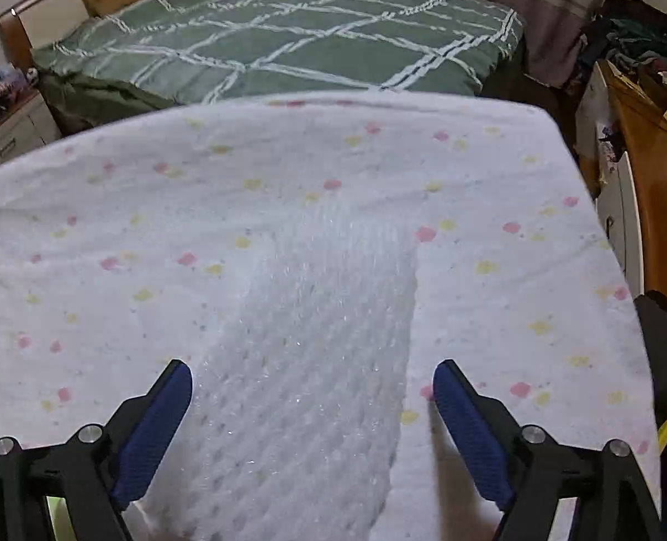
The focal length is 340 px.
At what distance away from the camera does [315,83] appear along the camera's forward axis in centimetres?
57.9

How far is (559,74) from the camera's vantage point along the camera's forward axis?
1.766m

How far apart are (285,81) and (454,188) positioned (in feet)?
1.841

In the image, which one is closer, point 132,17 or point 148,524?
point 148,524

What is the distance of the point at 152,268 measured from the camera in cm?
15.4

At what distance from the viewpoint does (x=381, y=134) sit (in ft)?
0.609

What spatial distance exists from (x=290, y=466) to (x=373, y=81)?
0.639 metres

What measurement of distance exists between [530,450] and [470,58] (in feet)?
2.933

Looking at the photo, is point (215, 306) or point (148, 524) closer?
point (148, 524)

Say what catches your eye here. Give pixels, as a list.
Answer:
- white foam net sleeve (310,373)
- wooden desk (646,174)

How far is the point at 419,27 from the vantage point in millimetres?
810

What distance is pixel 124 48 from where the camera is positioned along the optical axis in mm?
884

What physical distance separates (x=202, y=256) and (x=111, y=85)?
3.351 feet

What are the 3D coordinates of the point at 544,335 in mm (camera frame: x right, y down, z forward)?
(99, 30, 135)

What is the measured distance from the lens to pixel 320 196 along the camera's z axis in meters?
0.171

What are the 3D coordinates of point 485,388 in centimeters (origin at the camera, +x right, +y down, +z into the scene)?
(6.3, 4.8, 12.4)

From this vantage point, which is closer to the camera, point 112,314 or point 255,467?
point 255,467

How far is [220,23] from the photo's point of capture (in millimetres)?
930
